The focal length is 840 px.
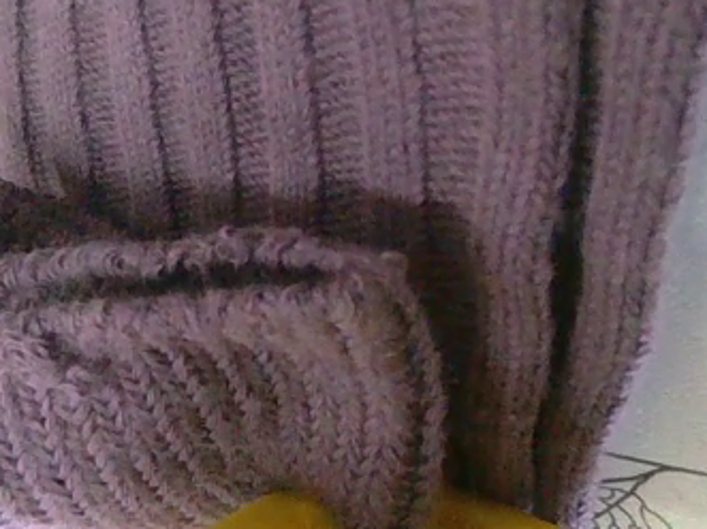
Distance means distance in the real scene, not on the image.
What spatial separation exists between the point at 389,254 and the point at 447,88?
0.016 metres

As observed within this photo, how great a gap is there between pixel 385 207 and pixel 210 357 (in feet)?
0.072

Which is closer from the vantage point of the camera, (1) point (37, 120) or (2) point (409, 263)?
(2) point (409, 263)

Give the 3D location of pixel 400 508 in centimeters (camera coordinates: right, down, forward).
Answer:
(0.4, 2.2, 7.7)

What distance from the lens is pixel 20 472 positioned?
0.088 meters

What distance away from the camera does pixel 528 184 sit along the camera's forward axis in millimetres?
69

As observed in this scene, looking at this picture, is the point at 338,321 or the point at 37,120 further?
the point at 37,120

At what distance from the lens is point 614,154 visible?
0.065 meters

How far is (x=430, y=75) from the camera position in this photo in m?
0.071

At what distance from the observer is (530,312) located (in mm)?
74

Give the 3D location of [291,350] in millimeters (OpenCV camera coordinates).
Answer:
(-6, 8, 78)

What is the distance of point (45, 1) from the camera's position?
97 mm

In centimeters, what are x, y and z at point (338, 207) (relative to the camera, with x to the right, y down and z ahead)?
(-0.1, -0.6, 8.3)

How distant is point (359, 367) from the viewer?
7.5cm

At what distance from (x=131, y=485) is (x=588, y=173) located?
54mm

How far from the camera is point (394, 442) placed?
7.6 cm

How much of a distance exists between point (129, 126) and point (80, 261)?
0.060ft

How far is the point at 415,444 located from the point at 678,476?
2.6 cm

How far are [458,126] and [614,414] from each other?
0.031m

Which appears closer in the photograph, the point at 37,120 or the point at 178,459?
the point at 178,459

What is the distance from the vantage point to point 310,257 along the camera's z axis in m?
0.077
